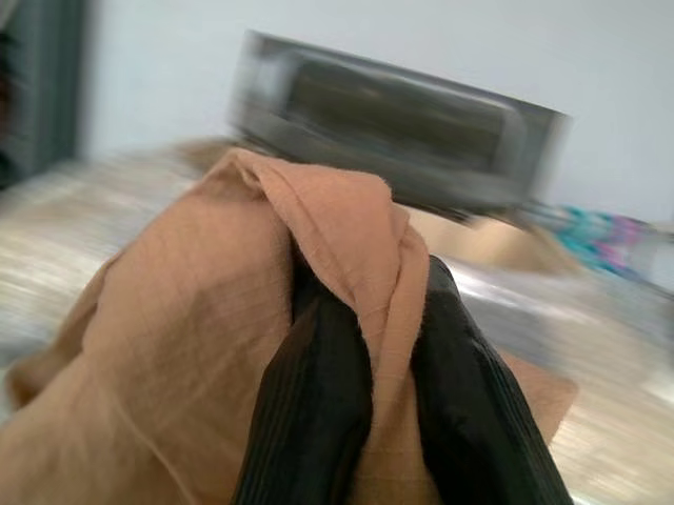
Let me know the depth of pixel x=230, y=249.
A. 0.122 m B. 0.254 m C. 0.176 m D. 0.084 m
D
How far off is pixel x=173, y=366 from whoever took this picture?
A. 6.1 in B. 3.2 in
B
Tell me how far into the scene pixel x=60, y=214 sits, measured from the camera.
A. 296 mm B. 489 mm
A
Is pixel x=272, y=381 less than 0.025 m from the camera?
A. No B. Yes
A
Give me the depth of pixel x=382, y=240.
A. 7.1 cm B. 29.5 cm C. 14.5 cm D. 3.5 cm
A
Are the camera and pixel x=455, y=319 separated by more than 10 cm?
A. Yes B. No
B
